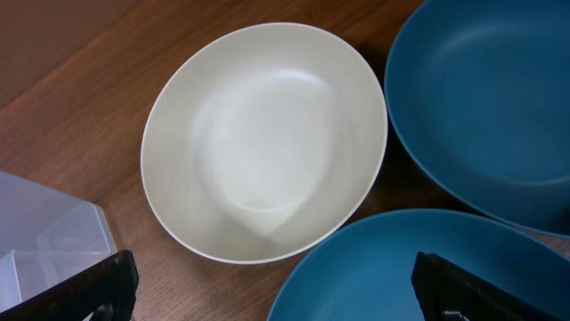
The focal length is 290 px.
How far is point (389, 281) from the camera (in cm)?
20.5
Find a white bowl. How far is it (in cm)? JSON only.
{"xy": [265, 130], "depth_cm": 27.7}
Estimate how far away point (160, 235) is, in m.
0.27
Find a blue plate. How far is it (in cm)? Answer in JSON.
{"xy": [349, 283], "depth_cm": 20.6}
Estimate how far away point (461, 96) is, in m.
0.24
